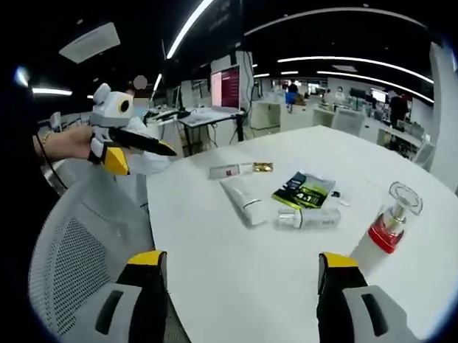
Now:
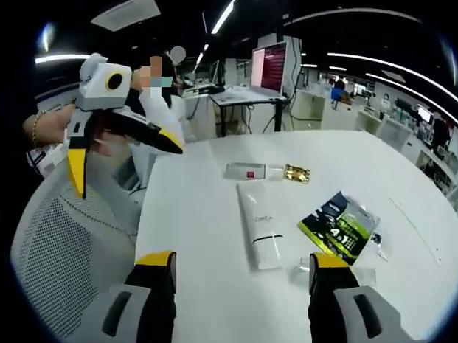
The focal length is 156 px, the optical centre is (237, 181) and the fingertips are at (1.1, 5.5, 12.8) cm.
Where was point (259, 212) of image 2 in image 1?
[241, 194]
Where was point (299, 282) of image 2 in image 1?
[283, 228]
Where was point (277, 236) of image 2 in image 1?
[258, 200]
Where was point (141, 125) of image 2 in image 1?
[144, 138]
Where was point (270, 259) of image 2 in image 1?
[257, 214]
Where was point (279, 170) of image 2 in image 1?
[250, 166]
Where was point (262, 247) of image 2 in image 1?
[250, 208]
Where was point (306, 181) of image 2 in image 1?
[270, 170]
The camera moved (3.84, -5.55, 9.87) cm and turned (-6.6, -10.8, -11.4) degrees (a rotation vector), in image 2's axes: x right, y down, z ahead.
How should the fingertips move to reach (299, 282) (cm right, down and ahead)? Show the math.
Match in image 1: (283, 228)
Lens distortion: too large to triangulate
Estimated depth ≈ 16.0 cm
Right of the camera ≈ 8.0 cm
Down from the camera ≈ 13.2 cm
From the fingertips = (right, down, depth) - fingertips = (8.0, 13.2, 16.0) - (1.1, 5.5, 12.8) = (6.9, 7.7, 3.2) cm
Is that point where the fingertips would close? no
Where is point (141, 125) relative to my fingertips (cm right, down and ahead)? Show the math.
Match in image 1: (144, 138)
Lens distortion: too large to triangulate
Estimated depth ≈ 18.2 cm
Right of the camera ≈ -13.8 cm
Down from the camera ≈ -8.0 cm
From the fingertips = (right, down, depth) - fingertips = (-13.8, -8.0, 18.2) - (1.1, 5.5, 12.8) = (-14.9, -13.5, 5.4) cm
Is that point where the fingertips would close? no
